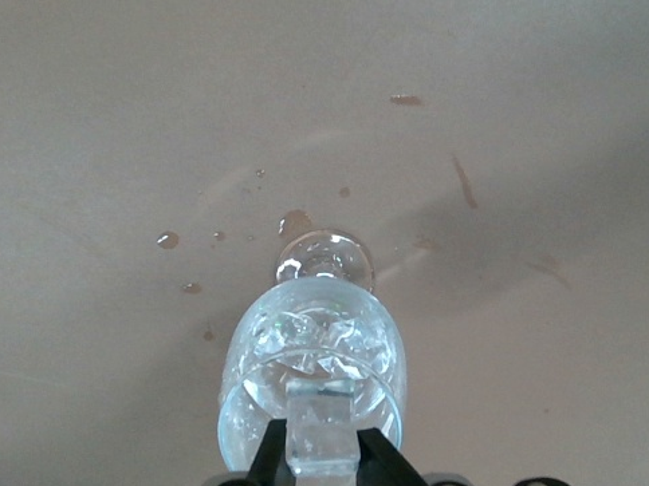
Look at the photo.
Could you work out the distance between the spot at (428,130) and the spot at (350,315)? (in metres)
0.200 m.
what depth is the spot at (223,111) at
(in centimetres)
35.0 cm.
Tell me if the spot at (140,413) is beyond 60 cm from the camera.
Nope.
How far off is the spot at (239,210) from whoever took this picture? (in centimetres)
36.4 cm.
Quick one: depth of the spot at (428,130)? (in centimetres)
34.7 cm.
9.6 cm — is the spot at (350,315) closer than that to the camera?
Nope.
